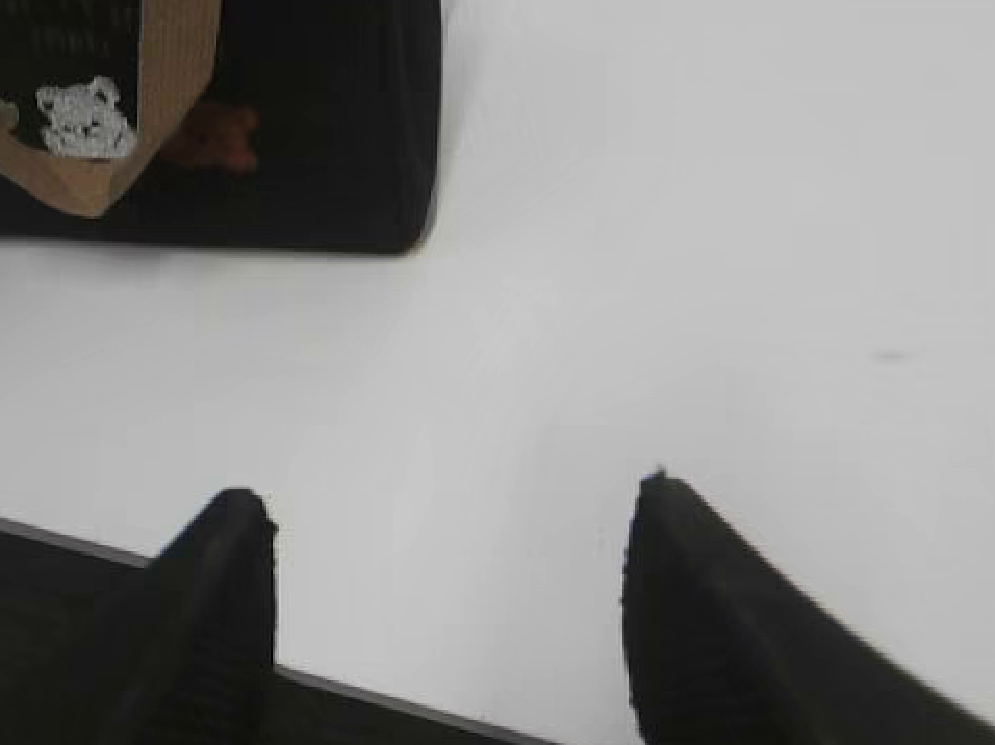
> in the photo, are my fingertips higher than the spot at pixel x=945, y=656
Yes
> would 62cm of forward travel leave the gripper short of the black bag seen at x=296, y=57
No
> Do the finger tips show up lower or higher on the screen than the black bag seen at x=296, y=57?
Lower
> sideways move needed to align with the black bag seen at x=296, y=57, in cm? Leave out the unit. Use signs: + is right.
-5.0
